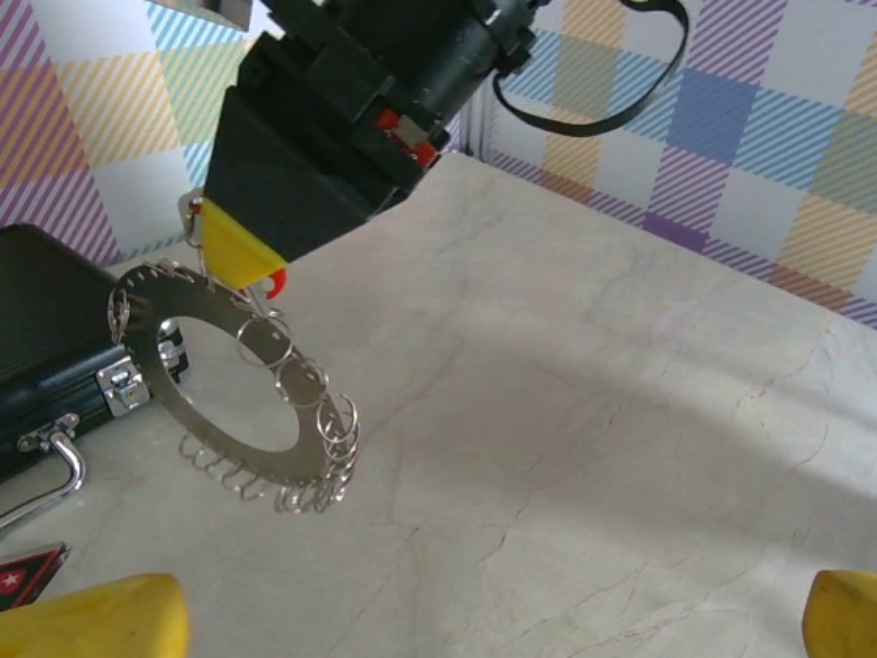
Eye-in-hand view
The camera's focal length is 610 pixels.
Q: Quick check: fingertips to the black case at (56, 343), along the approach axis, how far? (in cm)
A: 29.1 centimetres
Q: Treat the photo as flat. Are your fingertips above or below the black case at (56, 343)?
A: below
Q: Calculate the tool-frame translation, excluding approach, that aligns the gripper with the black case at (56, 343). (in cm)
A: 27.7 centimetres left; 7.9 centimetres down
